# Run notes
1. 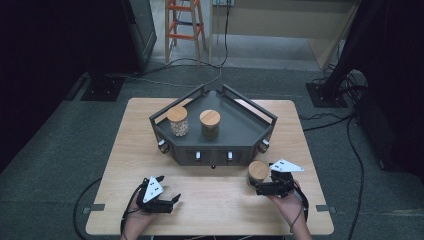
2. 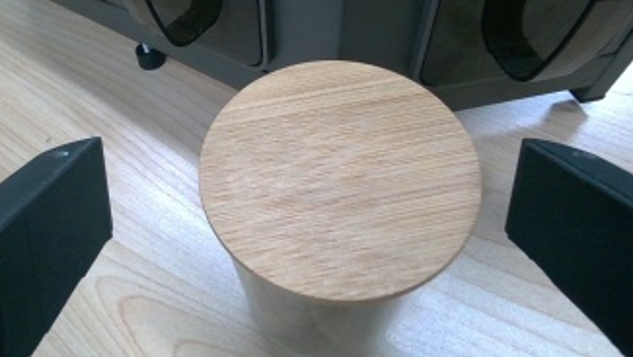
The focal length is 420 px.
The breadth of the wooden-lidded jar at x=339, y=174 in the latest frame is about 6 centimeters.
